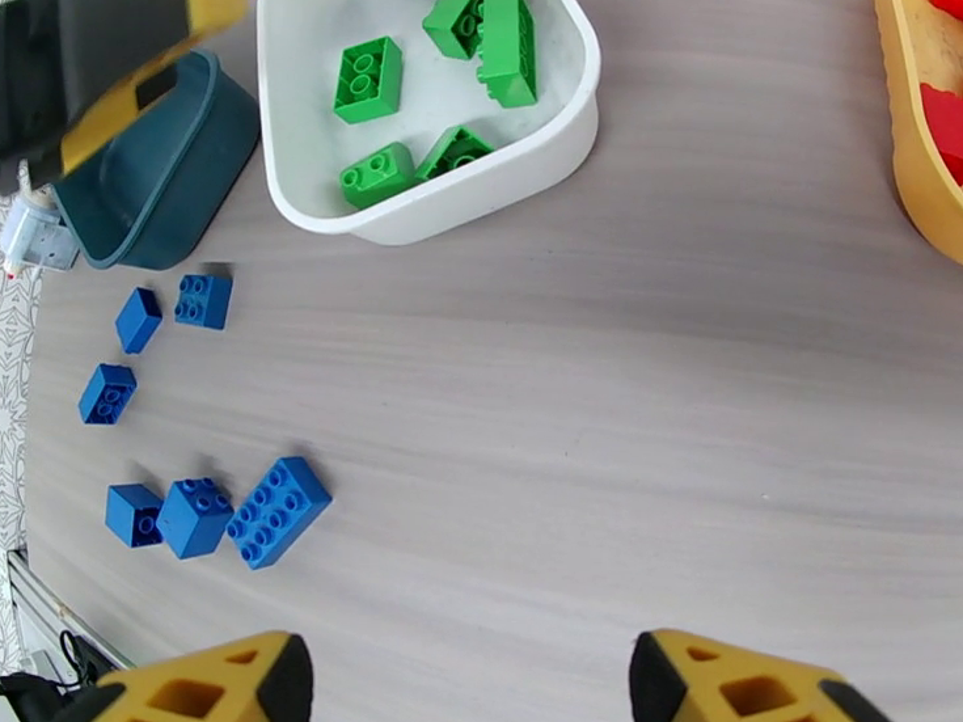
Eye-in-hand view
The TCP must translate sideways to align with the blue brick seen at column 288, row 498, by 4.0 inches left.
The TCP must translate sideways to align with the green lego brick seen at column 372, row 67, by 2.5 inches left.
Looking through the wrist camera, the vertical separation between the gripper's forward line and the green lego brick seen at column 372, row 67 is 4.8 inches up.
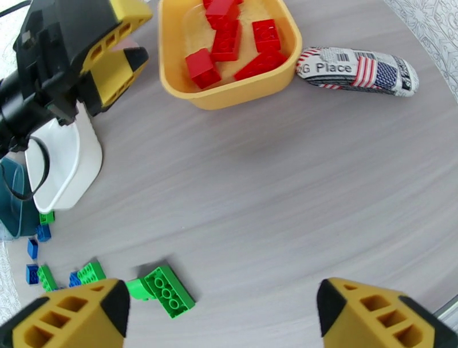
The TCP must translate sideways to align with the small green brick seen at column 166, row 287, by 3.0 inches left.
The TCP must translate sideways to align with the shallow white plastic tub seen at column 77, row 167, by 8.2 inches left.
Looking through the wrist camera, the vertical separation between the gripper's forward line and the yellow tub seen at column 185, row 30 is 5.5 inches up.
